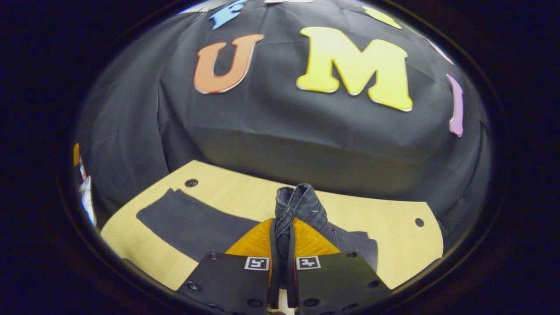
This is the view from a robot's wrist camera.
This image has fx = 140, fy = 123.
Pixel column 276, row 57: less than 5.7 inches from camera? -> no
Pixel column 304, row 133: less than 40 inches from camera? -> yes
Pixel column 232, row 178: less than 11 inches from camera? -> no
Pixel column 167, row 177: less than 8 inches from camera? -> no
